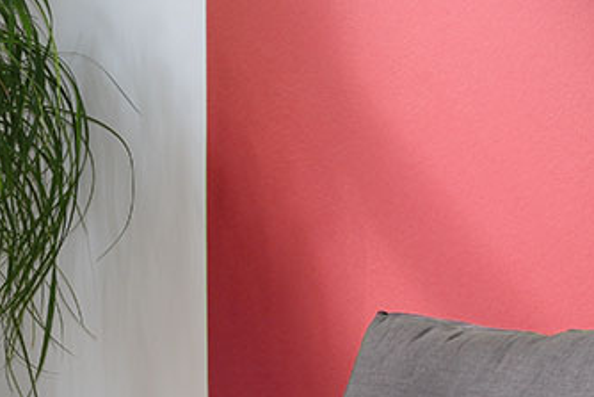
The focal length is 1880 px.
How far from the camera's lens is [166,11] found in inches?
149

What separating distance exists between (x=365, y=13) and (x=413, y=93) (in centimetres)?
20

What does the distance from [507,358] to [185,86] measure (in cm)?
133

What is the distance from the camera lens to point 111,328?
3949 mm

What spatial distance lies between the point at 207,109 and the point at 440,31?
0.67m

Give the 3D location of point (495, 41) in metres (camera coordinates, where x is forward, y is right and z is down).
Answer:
(3.02, 0.31, -0.25)

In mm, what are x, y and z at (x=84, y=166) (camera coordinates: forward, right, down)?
(3985, -452, -68)

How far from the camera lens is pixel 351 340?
3.30m

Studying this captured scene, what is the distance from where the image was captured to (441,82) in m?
3.12

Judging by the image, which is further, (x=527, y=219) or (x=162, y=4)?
(x=162, y=4)

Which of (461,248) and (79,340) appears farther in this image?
(79,340)

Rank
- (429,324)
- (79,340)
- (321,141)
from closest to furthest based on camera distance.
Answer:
1. (429,324)
2. (321,141)
3. (79,340)

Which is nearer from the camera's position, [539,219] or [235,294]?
[539,219]

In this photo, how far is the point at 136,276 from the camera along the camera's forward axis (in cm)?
386

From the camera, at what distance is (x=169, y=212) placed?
12.3 ft

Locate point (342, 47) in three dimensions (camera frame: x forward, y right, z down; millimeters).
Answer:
(3336, 80, -267)

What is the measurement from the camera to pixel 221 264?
142 inches

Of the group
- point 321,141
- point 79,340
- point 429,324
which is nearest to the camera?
point 429,324

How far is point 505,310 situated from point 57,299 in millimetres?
1426

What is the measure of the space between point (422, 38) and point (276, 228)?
51cm

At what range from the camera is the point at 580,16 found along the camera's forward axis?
2.88 metres

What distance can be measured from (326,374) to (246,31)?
68 centimetres

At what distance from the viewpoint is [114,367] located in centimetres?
393
